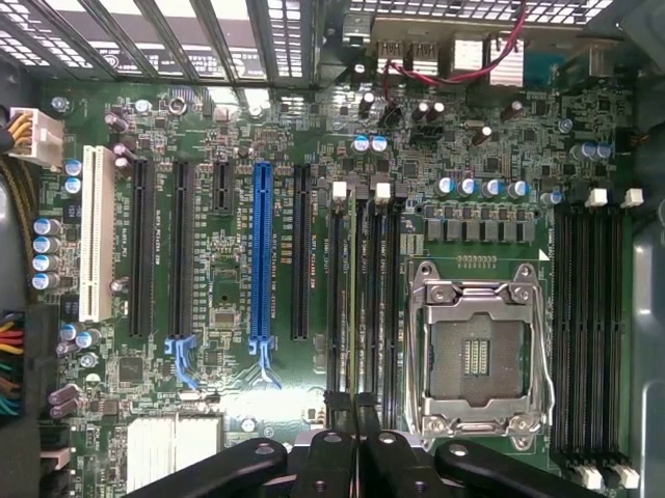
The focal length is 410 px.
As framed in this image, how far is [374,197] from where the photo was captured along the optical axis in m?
0.214

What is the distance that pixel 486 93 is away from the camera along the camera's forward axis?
20.9cm

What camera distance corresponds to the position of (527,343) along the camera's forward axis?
0.224m

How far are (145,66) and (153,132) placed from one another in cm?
3.2

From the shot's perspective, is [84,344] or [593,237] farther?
[593,237]

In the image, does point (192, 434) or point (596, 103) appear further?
point (596, 103)

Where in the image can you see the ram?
(353, 292)

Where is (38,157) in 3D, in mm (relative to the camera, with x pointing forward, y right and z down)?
(192, -139, -46)

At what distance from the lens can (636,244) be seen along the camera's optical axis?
23.0cm

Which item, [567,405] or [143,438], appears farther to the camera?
[567,405]

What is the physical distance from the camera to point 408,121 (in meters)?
0.223

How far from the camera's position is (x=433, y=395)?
220 millimetres

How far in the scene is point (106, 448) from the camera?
0.212 m

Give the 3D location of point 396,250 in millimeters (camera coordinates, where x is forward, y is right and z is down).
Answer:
(218, 34, -2)

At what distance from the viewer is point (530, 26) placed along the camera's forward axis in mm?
191

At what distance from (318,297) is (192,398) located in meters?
0.085

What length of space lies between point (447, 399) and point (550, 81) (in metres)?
0.186

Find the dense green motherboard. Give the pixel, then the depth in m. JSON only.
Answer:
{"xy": [223, 239], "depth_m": 0.217}

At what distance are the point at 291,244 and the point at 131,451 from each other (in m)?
0.133
